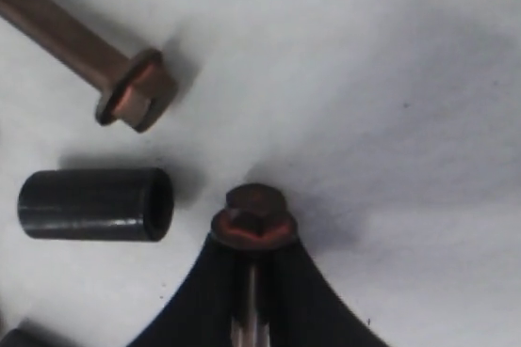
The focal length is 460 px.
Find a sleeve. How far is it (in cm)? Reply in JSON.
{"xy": [97, 205], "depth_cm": 11.0}
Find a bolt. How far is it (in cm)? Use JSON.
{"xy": [253, 217], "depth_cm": 10.4}
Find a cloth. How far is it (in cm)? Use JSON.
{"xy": [416, 57], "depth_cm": 9.7}
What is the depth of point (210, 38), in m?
0.10
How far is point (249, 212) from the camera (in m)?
0.10
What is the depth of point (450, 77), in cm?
9.7
